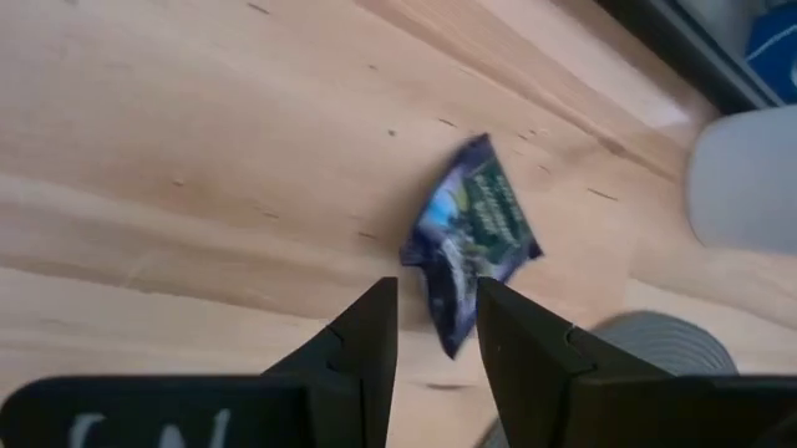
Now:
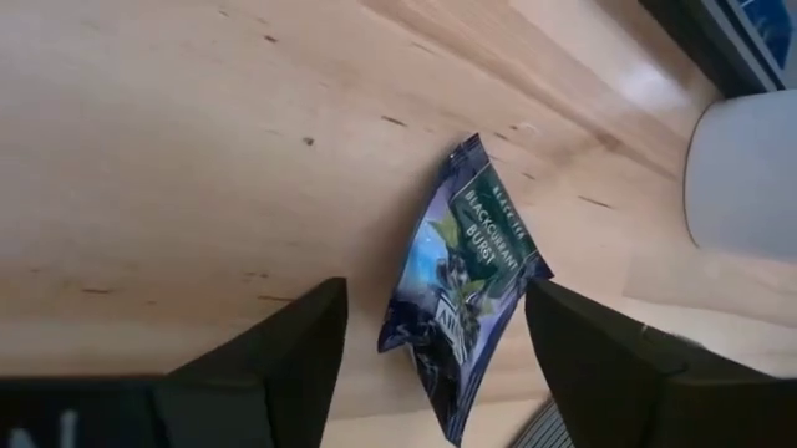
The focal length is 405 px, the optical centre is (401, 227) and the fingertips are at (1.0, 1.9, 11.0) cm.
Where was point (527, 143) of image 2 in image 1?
[543, 144]
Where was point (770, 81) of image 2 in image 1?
[761, 101]
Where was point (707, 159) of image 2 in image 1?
[705, 166]
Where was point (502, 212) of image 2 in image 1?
[504, 196]
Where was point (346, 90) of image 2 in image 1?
[416, 100]
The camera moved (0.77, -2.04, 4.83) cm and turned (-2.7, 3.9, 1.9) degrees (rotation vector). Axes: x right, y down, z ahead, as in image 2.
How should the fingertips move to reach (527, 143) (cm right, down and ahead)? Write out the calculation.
Same point in image 1: (543, 144)
Lens distortion: small
Corrected for the turn = (543, 144) rotated by (2.7, -3.9, -1.9) degrees = (511, 122)
Disparity in y = 122 - 143 = -21 px
Pixels from centre = 122 - 227 = -105 px
Depth = (focal length * move down - pixels from centre * move ahead) / disparity = (405 * (-2.04) - (-105) * 4.83) / (-21) = (-826.2 - (-507.15)) / (-21) = -319.05 / (-21) = 15.2 cm
Right of the camera = (x - centre x) * depth / focal length = (527 - 401) * 15.2 / 405 = 4.7 cm
Down from the camera = (y - centre y) * depth / focal length = (143 - 227) * 15.2 / 405 = -3.2 cm
From the fingertips = (right, down, depth) - fingertips = (4.7, -3.2, 15.2) - (1.0, 1.9, 11.0) = (3.7, -5.1, 4.2) cm
Would the fingertips close on that exact spot? no
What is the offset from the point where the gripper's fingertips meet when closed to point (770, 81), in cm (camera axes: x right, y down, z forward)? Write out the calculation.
Same point in image 1: (761, 101)
Lens distortion: small
Corrected for the turn = (761, 101) rotated by (2.7, -3.9, -1.9) degrees = (715, 76)
Disparity in x = 715 - 770 = -55 px
Pixels from centre = 715 - 401 = 314 px
Depth = (focal length * move right - pixels from centre * move ahead) / disparity = (405 * 0.77 - 314 * 4.83) / (-55) = (311.85 - 1516.62) / (-55) = -1204.77 / (-55) = 21.9 cm
Right of the camera: about 20.2 cm
Down from the camera: about -8.1 cm
From the fingertips = (right, down, depth) - fingertips = (20.2, -8.1, 21.9) - (1.0, 1.9, 11.0) = (19.2, -10.0, 10.9) cm
Would the fingertips close on that exact spot? no
